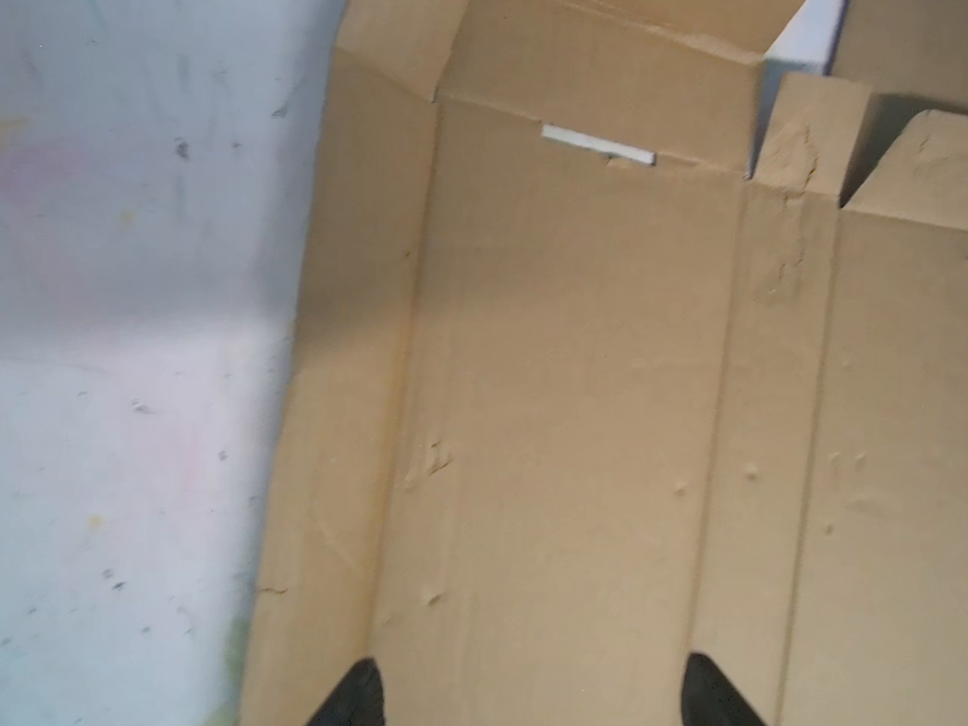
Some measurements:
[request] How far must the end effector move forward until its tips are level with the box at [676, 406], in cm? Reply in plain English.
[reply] Something like 16 centimetres.
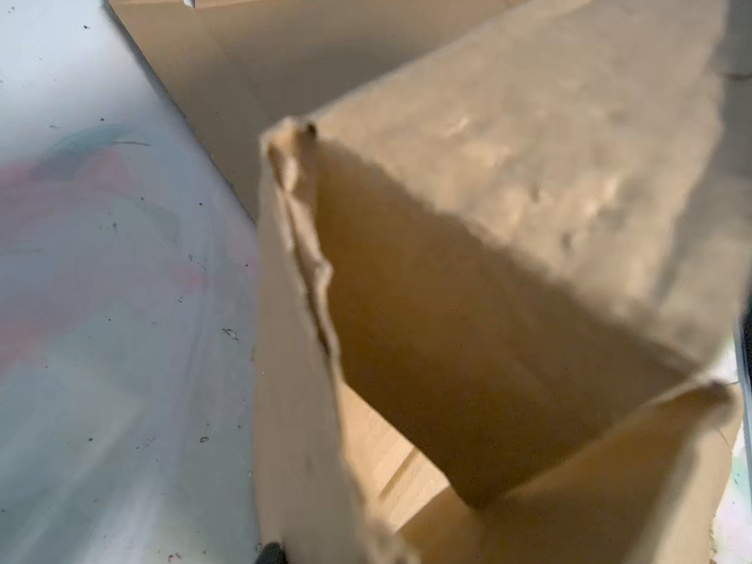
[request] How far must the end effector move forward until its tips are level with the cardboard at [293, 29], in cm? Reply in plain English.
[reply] Something like 28 centimetres.
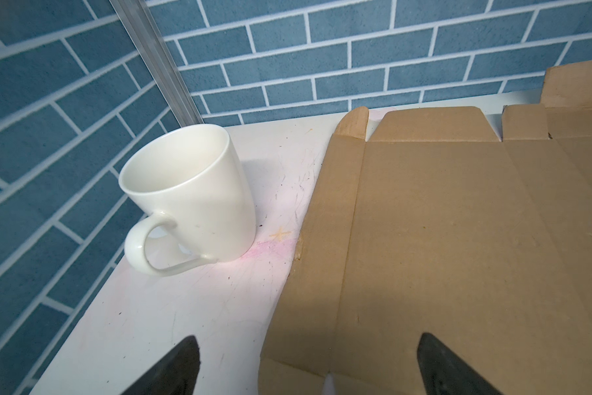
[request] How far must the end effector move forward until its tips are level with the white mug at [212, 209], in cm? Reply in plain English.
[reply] Something like 9 centimetres.
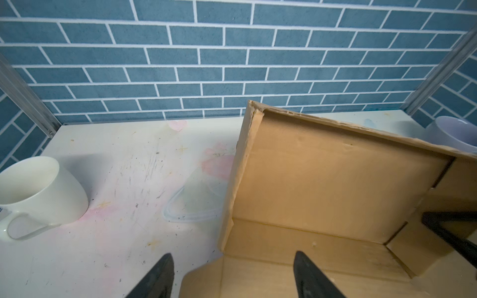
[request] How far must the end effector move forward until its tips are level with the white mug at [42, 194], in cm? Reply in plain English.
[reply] Something like 14 centimetres.
